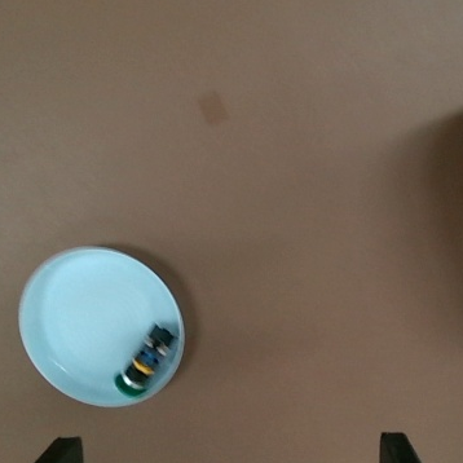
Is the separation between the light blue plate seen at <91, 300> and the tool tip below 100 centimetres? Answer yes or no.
Yes.

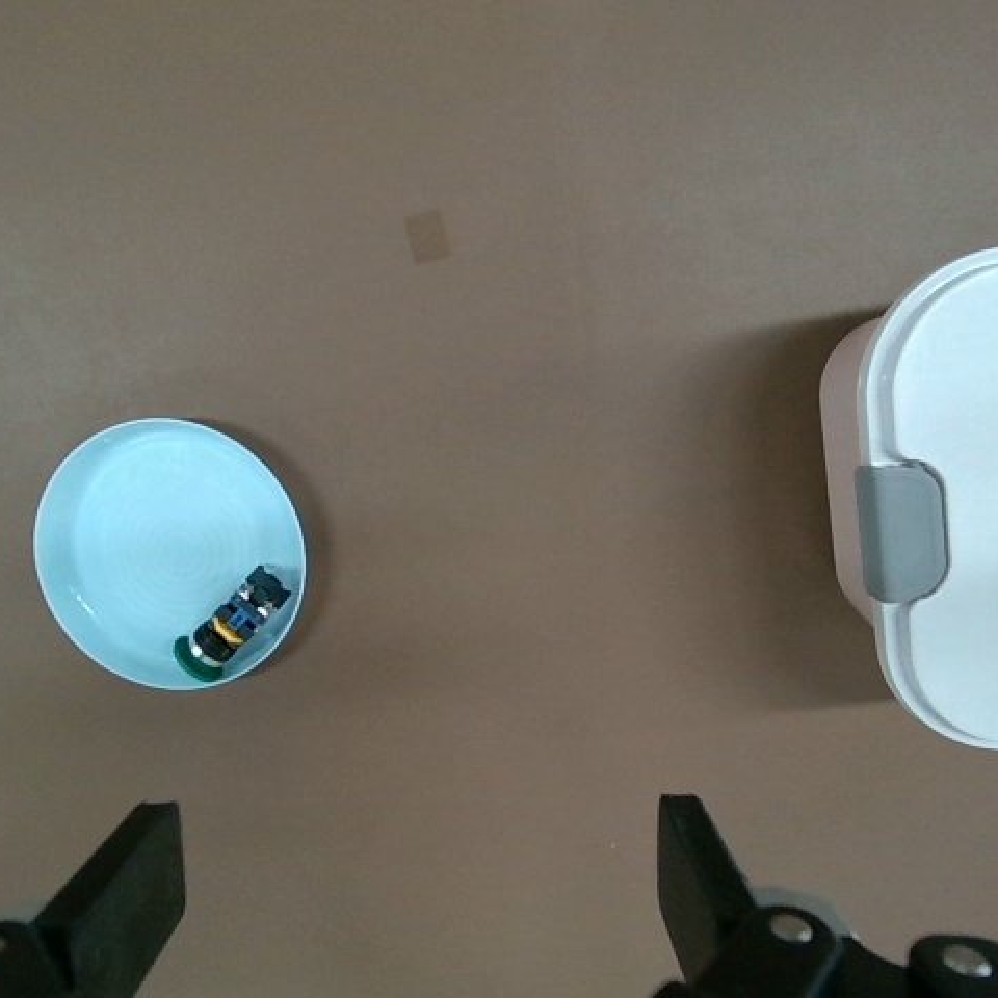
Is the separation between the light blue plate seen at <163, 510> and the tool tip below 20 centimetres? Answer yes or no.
No.

